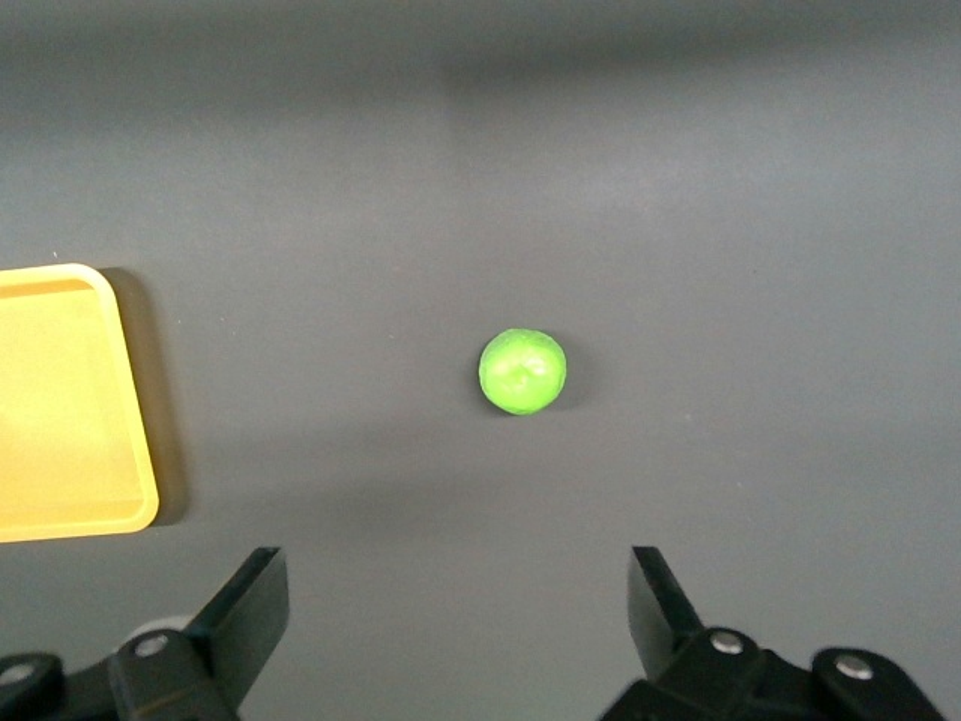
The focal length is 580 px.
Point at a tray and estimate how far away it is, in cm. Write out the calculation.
Location: (75, 457)
Endpoints: (78, 265), (78, 535)
Apparent span = 535 - 265 = 270 px
Real span: about 27.7 cm
Depth = focal length * real span / apparent span = 580 * 27.7 / 270 = 59.5 cm
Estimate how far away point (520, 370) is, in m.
0.49
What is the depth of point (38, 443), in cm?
59.5
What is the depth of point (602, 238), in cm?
53.3
